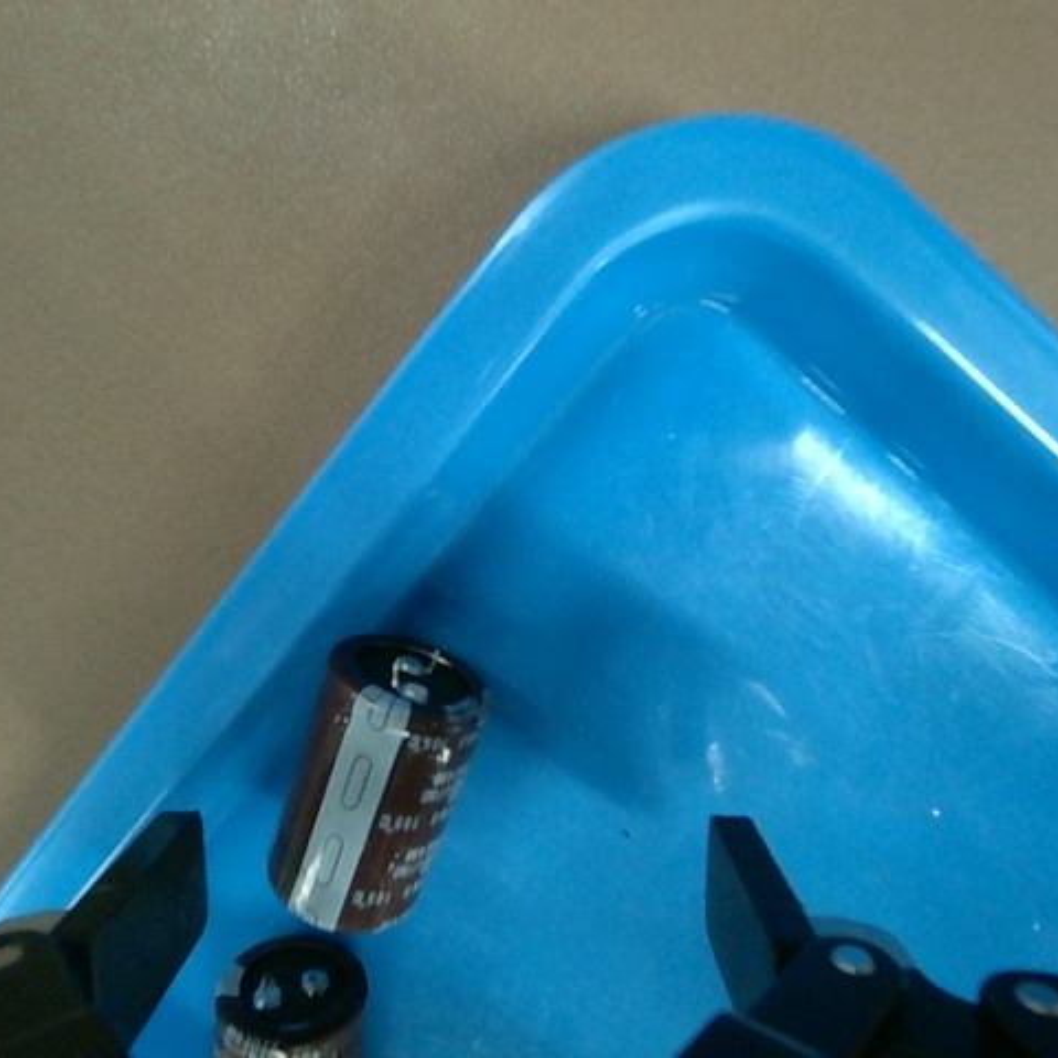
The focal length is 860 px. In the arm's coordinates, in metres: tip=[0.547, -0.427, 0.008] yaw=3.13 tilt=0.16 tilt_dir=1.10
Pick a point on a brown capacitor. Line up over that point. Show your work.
Brown capacitor: pixel (378, 783)
Spot straight below the gripper: (463, 828)
Error right in the picture: about -0.009 m
Error up in the picture: about 0.027 m
Picture right, in the arm's axes = (cos(yaw), sin(yaw)) = (cos(3.13), sin(3.13)) = (-1.000, 0.012)
Picture up, in the arm's axes = (-sin(yaw), cos(yaw)) = (-0.012, -1.000)
Move = error right * picture right + error up * picture up = -0.009 * (-1.000, 0.012) + 0.027 * (-0.012, -1.000) = (0.009, -0.027) m
New position = tip + move = (0.547, -0.427) + (0.009, -0.027) = (0.556, -0.454) m
Distance to move = sqrt(0.009^2 + (-0.027)^2) = 0.028 m
Lined up before the move (within 0.02 m)? 0.028 >= 0.02, so no
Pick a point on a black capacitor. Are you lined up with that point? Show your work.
Black capacitor: pixel (292, 1006)
Spot straight below the gripper: (463, 828)
Error right in the picture: about -0.033 m
Error up in the picture: about -0.029 m
Picture right, in the arm's axes = (cos(yaw), sin(yaw)) = (cos(3.13), sin(3.13)) = (-1.000, 0.012)
Picture up, in the arm's axes = (-sin(yaw), cos(yaw)) = (-0.012, -1.000)
Move = error right * picture right + error up * picture up = -0.033 * (-1.000, 0.012) + (-0.029) * (-0.012, -1.000) = (0.033, 0.029) m
New position = tip + move = (0.547, -0.427) + (0.033, 0.029) = (0.580, -0.398) m
Distance to move = sqrt(0.033^2 + 0.029^2) = 0.044 m
Lined up (within 0.02 m)? 0.044 >= 0.02, so no
